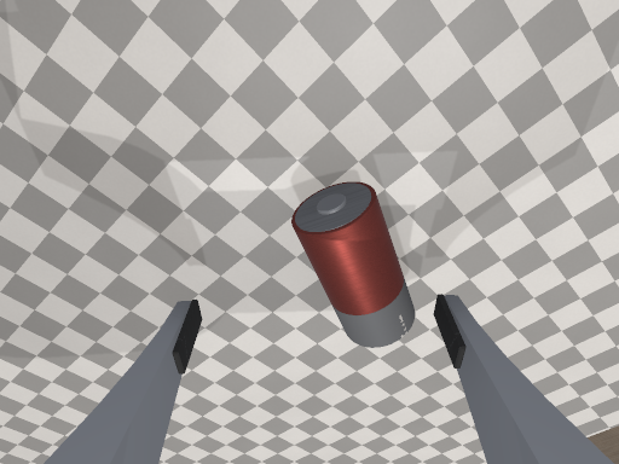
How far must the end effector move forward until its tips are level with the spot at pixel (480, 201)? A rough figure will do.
About 2cm
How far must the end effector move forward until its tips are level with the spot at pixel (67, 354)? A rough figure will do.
About 2cm
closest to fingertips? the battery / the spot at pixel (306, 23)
The battery
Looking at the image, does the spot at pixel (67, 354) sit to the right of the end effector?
No
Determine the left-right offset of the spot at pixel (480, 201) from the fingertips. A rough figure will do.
5cm right
